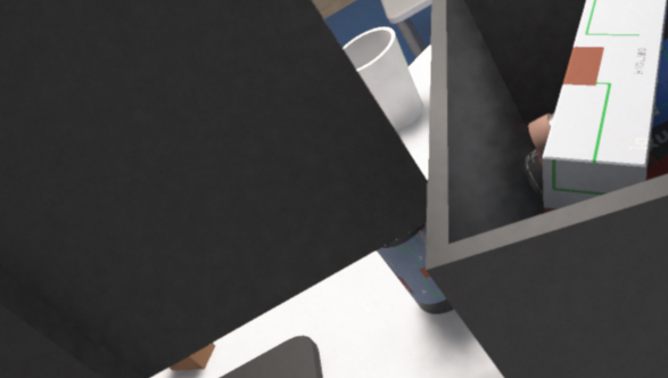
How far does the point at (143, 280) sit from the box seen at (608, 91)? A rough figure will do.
0.31 m

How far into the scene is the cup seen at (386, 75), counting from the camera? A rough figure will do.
0.74 m

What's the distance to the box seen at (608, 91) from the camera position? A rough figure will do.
0.33 m

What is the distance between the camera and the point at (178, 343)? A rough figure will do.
0.49 m

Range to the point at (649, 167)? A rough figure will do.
0.45 m

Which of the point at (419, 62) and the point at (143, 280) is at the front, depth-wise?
The point at (143, 280)

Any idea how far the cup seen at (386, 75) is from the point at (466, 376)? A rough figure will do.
0.36 m

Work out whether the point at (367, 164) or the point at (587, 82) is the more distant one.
The point at (367, 164)

